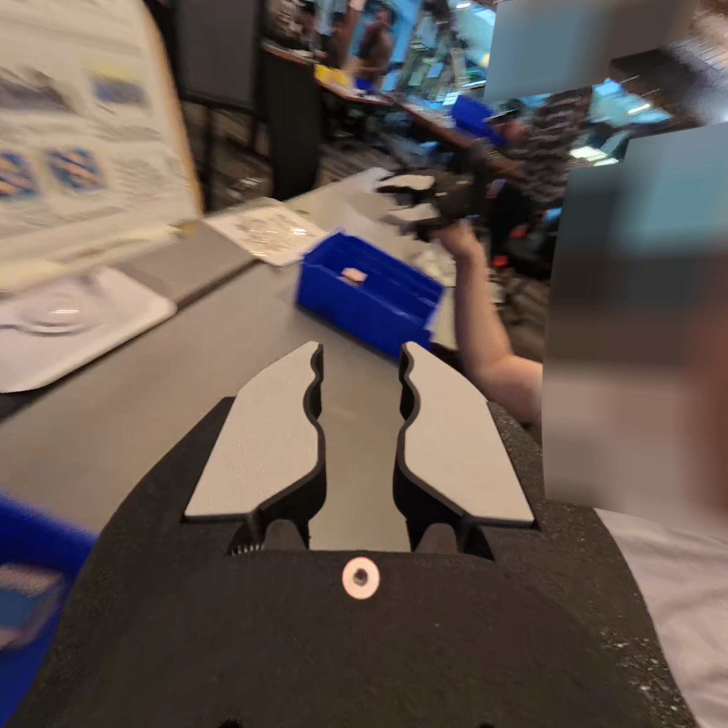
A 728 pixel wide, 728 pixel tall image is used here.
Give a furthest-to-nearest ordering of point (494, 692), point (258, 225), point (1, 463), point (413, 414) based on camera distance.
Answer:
1. point (258, 225)
2. point (1, 463)
3. point (413, 414)
4. point (494, 692)

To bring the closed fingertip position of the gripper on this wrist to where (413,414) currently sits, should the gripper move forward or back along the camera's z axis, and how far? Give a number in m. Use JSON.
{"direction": "back", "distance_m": 0.055}

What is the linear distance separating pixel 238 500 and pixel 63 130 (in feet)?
1.301

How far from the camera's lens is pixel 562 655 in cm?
4.2

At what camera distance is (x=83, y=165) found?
29.1 centimetres

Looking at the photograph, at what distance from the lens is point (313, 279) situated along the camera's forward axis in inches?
22.27

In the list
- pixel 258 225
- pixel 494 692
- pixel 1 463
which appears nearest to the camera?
pixel 494 692

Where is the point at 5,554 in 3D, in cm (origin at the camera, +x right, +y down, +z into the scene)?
(-29.3, 15.6, 25.0)

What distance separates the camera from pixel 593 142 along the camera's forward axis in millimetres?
4611

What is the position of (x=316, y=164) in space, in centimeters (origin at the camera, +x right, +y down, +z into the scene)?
(-23.0, -95.4, 146.3)

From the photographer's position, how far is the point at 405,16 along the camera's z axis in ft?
14.751

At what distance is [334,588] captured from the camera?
0.158ft

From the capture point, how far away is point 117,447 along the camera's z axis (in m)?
0.331

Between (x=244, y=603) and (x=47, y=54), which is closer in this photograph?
(x=244, y=603)

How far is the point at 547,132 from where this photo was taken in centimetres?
174.8

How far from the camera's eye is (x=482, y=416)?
0.089 m

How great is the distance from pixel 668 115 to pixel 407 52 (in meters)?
3.934

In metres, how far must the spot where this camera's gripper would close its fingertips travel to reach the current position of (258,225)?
0.749

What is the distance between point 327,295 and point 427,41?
6229 millimetres

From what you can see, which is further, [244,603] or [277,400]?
[277,400]

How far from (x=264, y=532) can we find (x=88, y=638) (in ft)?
0.092

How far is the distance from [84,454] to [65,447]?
1.9 centimetres

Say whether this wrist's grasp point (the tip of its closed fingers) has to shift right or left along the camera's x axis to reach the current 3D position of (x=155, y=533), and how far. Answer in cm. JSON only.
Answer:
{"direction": "left", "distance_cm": 3.9}

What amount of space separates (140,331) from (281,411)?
0.458m

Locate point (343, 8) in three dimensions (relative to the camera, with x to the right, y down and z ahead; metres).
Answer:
(-0.276, -4.844, 4.162)

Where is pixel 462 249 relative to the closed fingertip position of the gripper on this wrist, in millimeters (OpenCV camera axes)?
(175, -194, 395)
